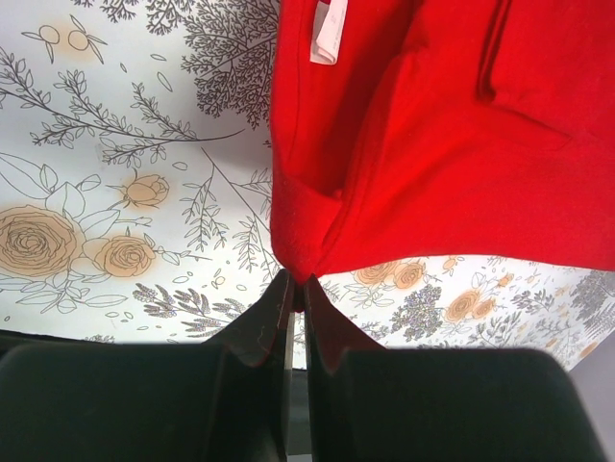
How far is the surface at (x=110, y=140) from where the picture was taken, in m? 0.163 metres from the camera.
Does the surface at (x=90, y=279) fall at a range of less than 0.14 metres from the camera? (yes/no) No.
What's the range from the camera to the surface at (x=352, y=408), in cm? Depth: 3.1 centimetres.
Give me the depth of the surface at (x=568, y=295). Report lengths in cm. I'd say 47.7 centimetres.
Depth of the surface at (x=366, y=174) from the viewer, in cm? I'd say 20.5 centimetres.
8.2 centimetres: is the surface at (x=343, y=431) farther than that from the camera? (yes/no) No.
